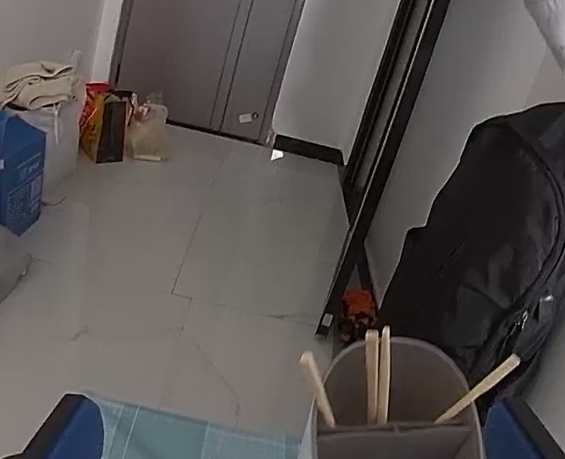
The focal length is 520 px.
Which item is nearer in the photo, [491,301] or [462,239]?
[491,301]

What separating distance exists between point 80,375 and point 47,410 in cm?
11.7

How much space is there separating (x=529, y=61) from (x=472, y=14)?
39.4 centimetres

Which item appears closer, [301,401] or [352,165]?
[301,401]

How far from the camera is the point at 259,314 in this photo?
132.8 cm

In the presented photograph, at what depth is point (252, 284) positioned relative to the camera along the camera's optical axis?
56.77 inches

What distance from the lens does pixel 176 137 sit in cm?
238.0

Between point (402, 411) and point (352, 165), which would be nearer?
point (402, 411)

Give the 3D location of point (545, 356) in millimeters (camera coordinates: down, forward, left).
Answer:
(160, 603, -341)

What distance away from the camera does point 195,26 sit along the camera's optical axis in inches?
94.25

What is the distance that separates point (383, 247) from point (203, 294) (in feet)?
1.735

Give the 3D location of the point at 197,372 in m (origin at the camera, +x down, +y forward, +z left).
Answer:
(0.303, 1.078, 0.182)

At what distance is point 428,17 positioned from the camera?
3.129ft

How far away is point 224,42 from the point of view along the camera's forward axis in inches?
95.45

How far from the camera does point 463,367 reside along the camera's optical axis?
0.589 meters

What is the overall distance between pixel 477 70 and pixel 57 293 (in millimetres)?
1106

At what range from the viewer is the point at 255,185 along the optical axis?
210.4 centimetres

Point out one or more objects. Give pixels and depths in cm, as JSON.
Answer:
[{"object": "black backpack", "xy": [505, 257], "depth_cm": 53.0}]
